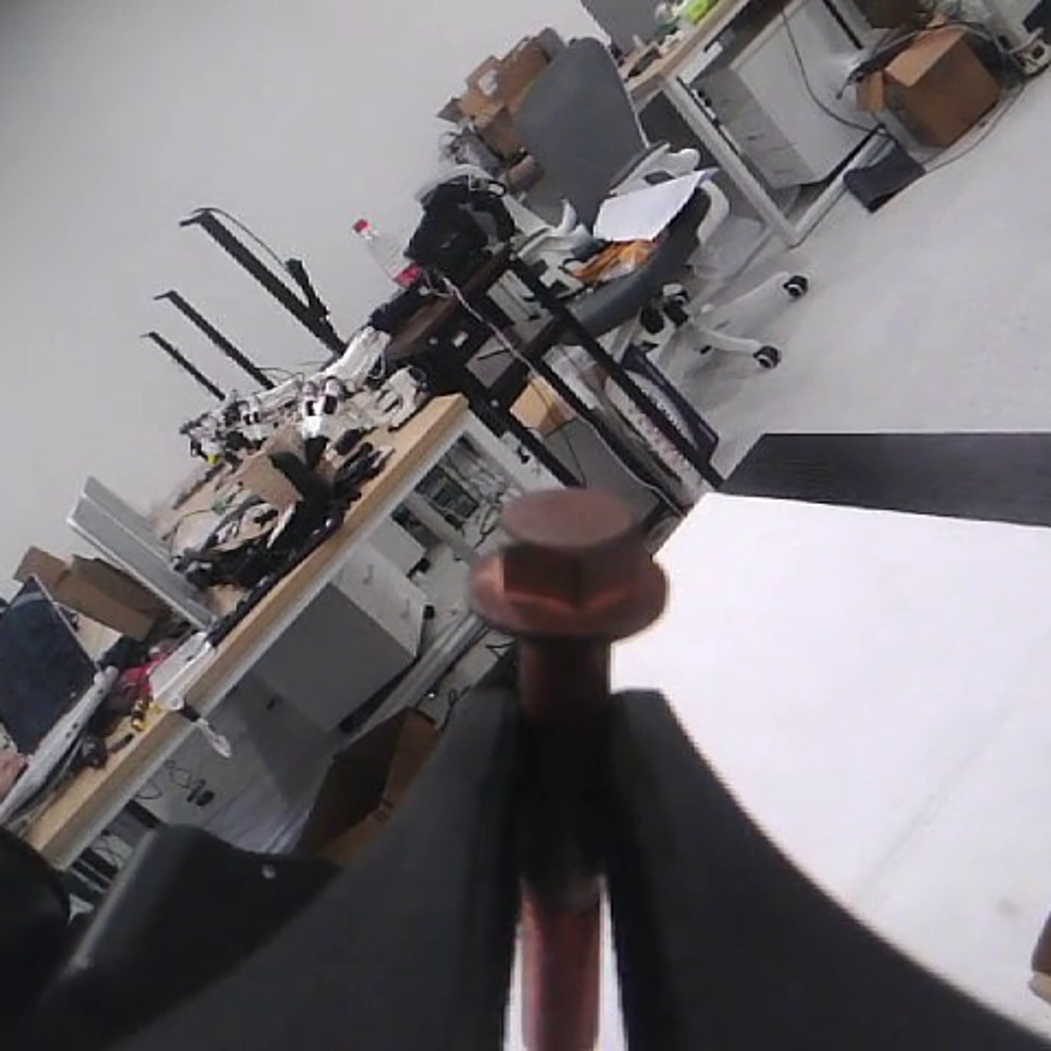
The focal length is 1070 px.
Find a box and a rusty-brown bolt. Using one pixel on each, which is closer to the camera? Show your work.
Box: pixel (936, 86), depth ~ 323.7 cm
Rusty-brown bolt: pixel (574, 585), depth ~ 9.7 cm
Compare the depths: 9.7 < 323.7
Closer to the camera: rusty-brown bolt
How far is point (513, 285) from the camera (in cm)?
239.0
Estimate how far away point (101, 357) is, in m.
4.71
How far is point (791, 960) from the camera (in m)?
0.07
